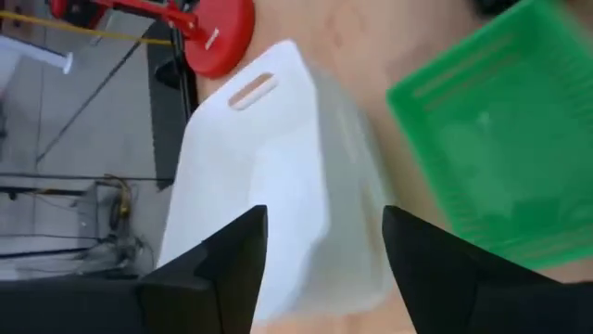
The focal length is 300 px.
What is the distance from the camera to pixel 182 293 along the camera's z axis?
0.151 feet

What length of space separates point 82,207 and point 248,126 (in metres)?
2.940

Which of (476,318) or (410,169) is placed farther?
(410,169)

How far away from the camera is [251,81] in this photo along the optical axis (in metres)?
0.262

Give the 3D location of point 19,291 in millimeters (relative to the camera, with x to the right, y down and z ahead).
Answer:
(-33, 14, 36)

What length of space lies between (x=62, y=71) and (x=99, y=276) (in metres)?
3.135

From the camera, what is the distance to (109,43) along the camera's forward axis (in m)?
3.104

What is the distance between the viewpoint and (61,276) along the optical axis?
6.924 feet

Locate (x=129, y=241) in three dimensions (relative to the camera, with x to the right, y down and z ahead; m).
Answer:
(-1.313, 0.552, 2.306)

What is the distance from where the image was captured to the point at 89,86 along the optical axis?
3.258 metres

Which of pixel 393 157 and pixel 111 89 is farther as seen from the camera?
pixel 111 89

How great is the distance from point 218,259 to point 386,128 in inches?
10.74

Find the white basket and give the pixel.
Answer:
(277,176)

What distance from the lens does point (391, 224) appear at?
0.321 feet

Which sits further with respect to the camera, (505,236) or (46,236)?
(46,236)

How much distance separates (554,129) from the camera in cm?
22.5

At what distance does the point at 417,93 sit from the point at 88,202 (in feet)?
9.830

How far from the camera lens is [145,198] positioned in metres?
2.266
